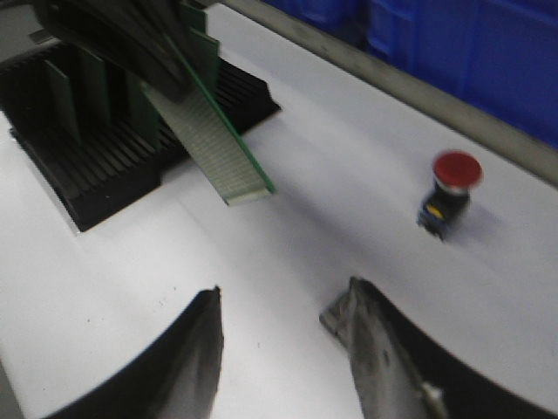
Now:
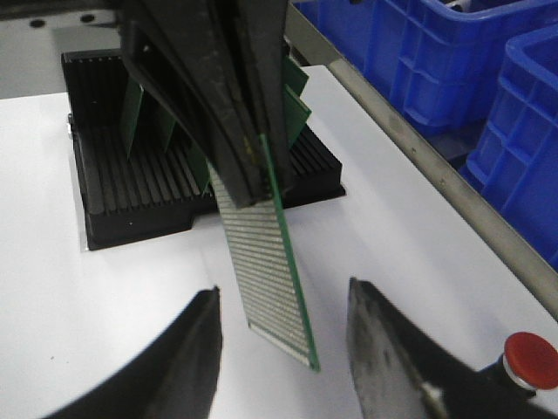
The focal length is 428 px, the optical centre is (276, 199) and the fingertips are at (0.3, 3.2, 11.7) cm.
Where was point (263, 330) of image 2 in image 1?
[237, 196]
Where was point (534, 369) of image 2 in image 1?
[460, 175]
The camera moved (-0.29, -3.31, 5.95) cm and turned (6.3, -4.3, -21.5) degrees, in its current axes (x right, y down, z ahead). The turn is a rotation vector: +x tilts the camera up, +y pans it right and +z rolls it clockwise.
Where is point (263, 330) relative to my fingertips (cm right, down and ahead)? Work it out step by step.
Same point in image 1: (237, 196)
Lens distortion: small
Corrected for the turn = (237, 196) rotated by (-6.3, 4.3, 21.5) degrees = (263, 234)
Shift in y = 234 − 330 = -96 px
Pixels from centre = 234 − 199 = 35 px
Depth = (focal length × move down − pixels from centre × move ahead) ÷ shift = (428 × (-3.31) − 35 × 5.95) ÷ (-96) = (-1416.68 − 208.25) ÷ (-96) = -1624.93 ÷ (-96) = 16.9 cm
Right of the camera = (x − centre x) × depth ÷ focal length = (263 − 276) × 16.9 ÷ 428 = -0.5 cm
Down from the camera = (y − centre y) × depth ÷ focal length = (330 − 199) × 16.9 ÷ 428 = 5.2 cm
Offset = (right, down, depth) − fingertips = (-0.5, 5.2, 16.9) − (0.3, 3.2, 11.7) = (-0.8, 2.0, 5.2) cm
If I closed now, would that point be between the fingertips? no
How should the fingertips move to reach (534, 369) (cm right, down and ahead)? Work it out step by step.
Same point in image 1: (460, 175)
Lens distortion: small
Corrected for the turn = (460, 175) rotated by (-6.3, 4.3, 21.5) degrees = (487, 299)
Shift in y = 299 − 369 = -70 px
Pixels from centre = 299 − 199 = 100 px
Depth = (focal length × move down − pixels from centre × move ahead) ÷ shift = (428 × (-3.31) − 100 × 5.95) ÷ (-70) = (-1416.68 − 595) ÷ (-70) = -2011.68 ÷ (-70) = 28.7 cm
Right of the camera ≈ 17.2 cm
Down from the camera ≈ 11.2 cm
Offset = (right, down, depth) − fingertips = (17.2, 11.2, 28.7) − (0.3, 3.2, 11.7) = (16.9, 8.0, 17.0) cm
If I closed now, would that point be between the fingertips? no
